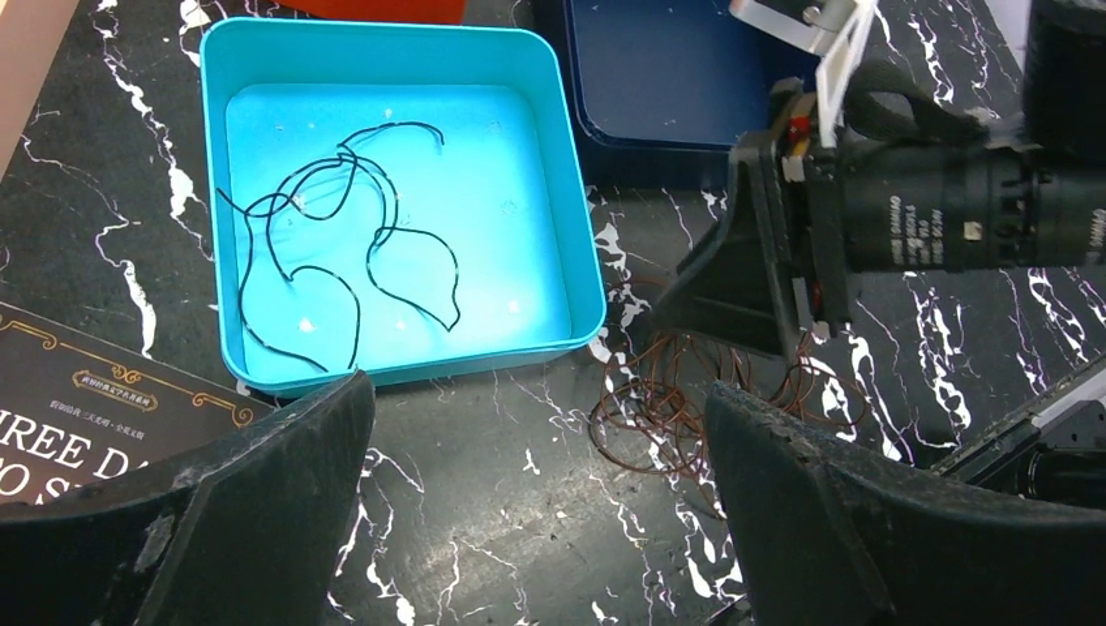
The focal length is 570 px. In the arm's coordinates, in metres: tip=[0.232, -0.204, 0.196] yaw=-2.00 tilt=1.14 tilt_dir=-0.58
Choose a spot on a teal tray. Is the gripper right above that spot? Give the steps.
Teal tray: at (309, 81)
Spot straight below the gripper: (441, 421)
Gap right in the image ≈ -0.088 m
Gap up in the image ≈ 0.194 m
Image right, in the arm's axes = (cos(yaw), sin(yaw)) = (cos(-2.00), sin(-2.00)) = (-0.416, -0.909)
Image up, in the arm's axes = (-sin(yaw), cos(yaw)) = (0.909, -0.416)
Move = gap right × image right + gap up × image up = -0.088 × (-0.416, -0.909) + 0.194 × (0.909, -0.416) = (0.213, -0.001) m
New position = tip + move = (0.232, -0.204) + (0.213, -0.001) = (0.445, -0.205) m
Length of the move = √(0.213² + (-0.001)²) = 0.213 m
Lined up (within 0.02 m)? 0.213 ≥ 0.02, so no
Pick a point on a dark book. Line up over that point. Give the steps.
Dark book: at (104, 411)
Spot straight below the gripper: (441, 421)
Gap right in the image ≈ -0.160 m
Gap up in the image ≈ 0.001 m
Image right, in the arm's axes = (cos(yaw), sin(yaw)) = (cos(-2.00), sin(-2.00)) = (-0.416, -0.909)
Image up, in the arm's axes = (-sin(yaw), cos(yaw)) = (0.909, -0.416)
Move = gap right × image right + gap up × image up = -0.160 × (-0.416, -0.909) + 0.001 × (0.909, -0.416) = (0.067, 0.145) m
New position = tip + move = (0.232, -0.204) + (0.067, 0.145) = (0.299, -0.059) m
Length of the move = √(0.067² + 0.145²) = 0.160 m
Lined up already (within 0.02 m)? 0.160 ≥ 0.02, so no
